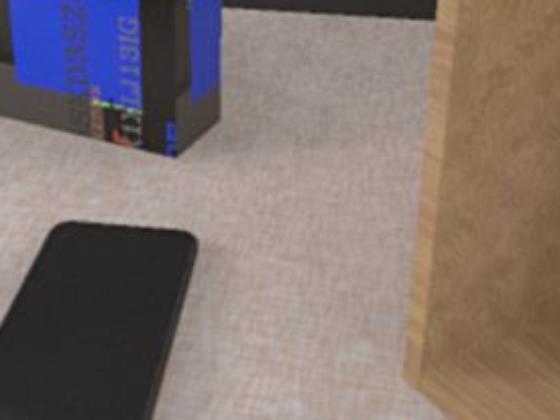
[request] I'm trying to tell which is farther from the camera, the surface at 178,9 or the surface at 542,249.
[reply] The surface at 178,9.
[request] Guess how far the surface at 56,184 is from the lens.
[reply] Approximately 21.8 inches.
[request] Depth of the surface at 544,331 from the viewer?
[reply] Approximately 17.6 inches.
